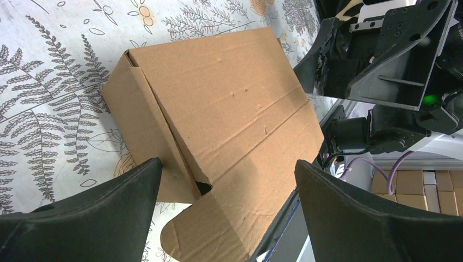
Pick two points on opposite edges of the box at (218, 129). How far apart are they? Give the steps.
True size ≈ 14.2 cm
Endpoints: (184, 41), (262, 238)
Size in the image = √((262 − 184)² + (238 − 41)²) = 212 px
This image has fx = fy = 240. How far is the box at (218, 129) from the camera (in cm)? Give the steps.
Distance from the camera = focal length × true size ÷ size in the image = 240 × 14.2 ÷ 212 = 16.1 cm
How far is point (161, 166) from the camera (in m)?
0.151
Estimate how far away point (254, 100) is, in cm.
19.7
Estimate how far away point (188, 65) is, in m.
0.156
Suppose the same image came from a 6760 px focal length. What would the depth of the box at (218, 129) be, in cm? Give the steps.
Distance from the camera = focal length × true size ÷ size in the image = 6760 × 14.2 ÷ 212 = 452.8 cm
